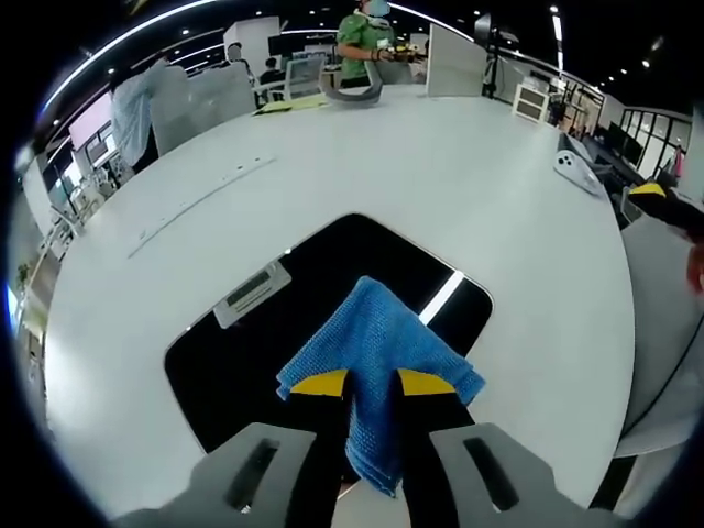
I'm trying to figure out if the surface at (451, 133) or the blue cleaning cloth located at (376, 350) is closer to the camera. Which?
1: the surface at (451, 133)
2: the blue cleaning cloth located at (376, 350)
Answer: 2
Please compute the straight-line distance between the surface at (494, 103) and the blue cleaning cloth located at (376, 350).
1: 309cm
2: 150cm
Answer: 2
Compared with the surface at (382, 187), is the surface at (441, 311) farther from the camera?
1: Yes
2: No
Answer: 2
